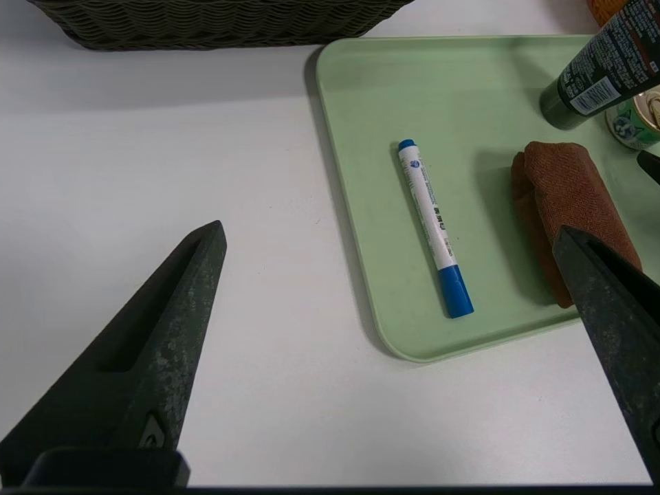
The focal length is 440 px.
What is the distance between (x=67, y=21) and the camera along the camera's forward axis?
0.938ft

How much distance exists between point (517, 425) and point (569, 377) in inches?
2.44

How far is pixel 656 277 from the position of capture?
1.253 ft

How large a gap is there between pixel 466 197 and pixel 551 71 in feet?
0.591

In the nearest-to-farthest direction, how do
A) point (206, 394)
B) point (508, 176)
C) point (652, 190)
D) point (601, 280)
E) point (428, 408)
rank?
point (601, 280) < point (206, 394) < point (428, 408) < point (508, 176) < point (652, 190)

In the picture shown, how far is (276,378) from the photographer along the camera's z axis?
297mm

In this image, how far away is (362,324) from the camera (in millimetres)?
319

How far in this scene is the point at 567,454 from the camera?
0.323 m

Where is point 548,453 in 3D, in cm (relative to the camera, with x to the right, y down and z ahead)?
(16.4, 15.4, 32.0)

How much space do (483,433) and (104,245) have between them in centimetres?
29.4

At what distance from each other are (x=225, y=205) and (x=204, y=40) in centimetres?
12.7

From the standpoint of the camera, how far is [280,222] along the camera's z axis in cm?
32.8

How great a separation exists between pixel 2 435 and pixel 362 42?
14.57 inches

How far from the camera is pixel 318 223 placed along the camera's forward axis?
0.333 metres

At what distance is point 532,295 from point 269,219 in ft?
0.714

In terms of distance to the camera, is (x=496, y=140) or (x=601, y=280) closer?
(x=601, y=280)

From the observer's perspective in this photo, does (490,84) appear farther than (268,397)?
Yes

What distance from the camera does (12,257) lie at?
0.285 meters

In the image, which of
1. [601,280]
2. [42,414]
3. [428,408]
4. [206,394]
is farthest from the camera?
[428,408]

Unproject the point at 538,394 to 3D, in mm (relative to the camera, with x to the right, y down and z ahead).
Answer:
(161, 113, 331)

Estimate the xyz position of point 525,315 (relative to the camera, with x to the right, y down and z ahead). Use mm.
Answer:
(156, 55, 344)

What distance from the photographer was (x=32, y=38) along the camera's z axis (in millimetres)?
328

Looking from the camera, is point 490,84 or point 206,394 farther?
point 490,84
